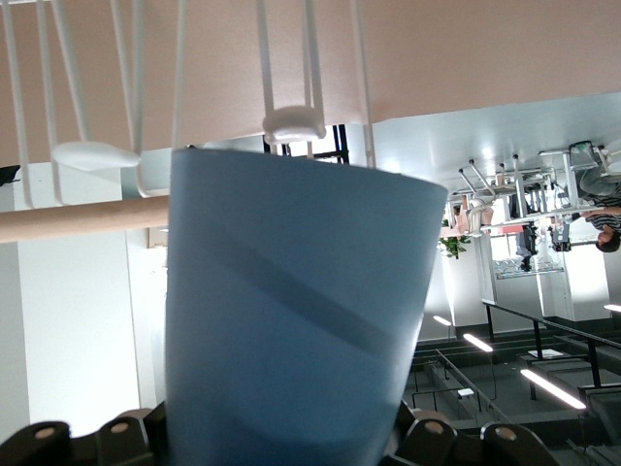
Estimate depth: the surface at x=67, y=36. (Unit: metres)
0.292
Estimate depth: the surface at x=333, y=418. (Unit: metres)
0.088
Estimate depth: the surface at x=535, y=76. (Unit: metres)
0.463
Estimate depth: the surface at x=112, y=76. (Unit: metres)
0.362
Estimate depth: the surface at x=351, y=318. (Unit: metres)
0.084
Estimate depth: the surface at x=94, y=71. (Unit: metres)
0.349
